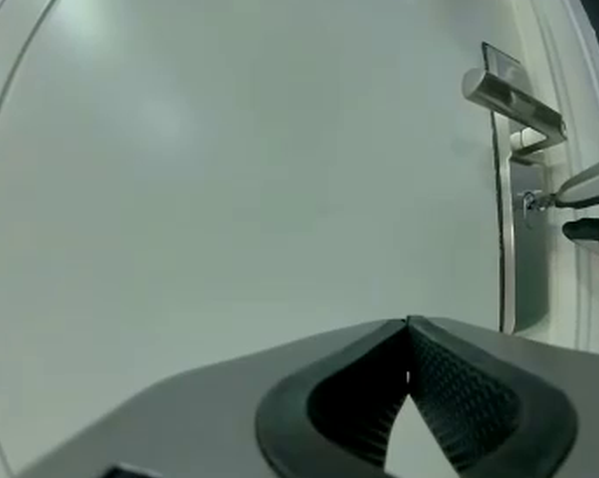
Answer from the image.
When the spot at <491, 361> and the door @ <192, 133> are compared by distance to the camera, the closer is the spot at <491, 361>.
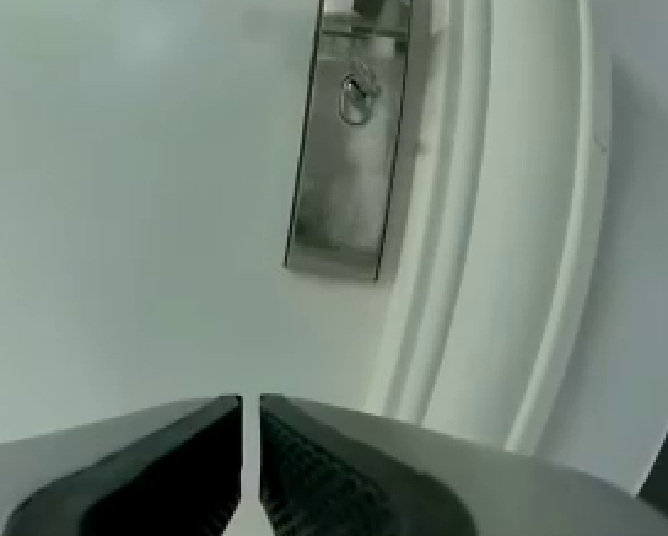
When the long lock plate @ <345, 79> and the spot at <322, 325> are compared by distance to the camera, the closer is the long lock plate @ <345, 79>.
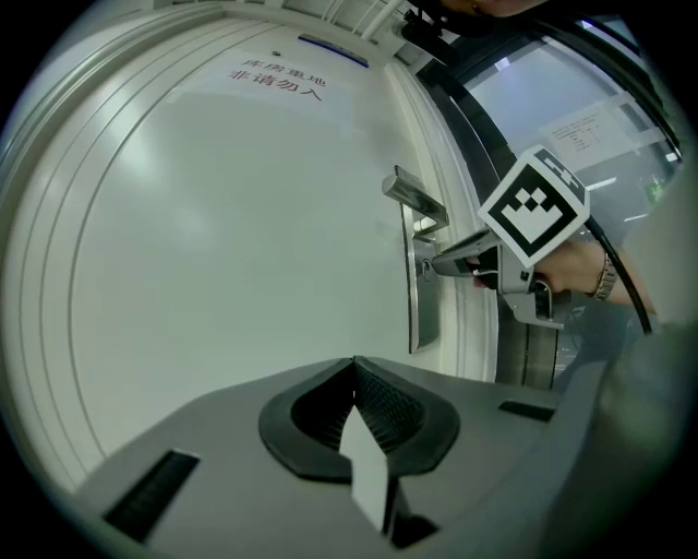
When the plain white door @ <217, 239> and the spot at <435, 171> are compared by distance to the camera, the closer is the plain white door @ <217, 239>.
